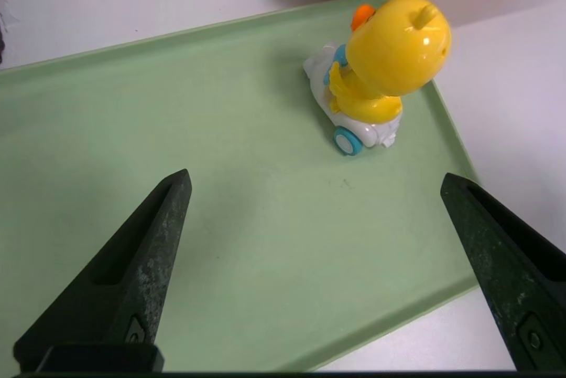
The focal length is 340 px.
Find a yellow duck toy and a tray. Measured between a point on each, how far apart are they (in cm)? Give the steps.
Yellow duck toy: pixel (388, 62), depth ≈ 18.3 cm
Tray: pixel (320, 253), depth ≈ 25.8 cm
Gap across the image ≈ 12.1 cm
Depth gap = 25.8 - 18.3 = 7.5 cm
Straight-line distance = sqrt(gap across the image^2 + depth gap^2) = sqrt(12.1^2 + 7.5^2) = 14.2 cm
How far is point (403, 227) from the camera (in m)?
0.275
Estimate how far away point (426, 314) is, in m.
0.265
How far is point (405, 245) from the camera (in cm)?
27.2
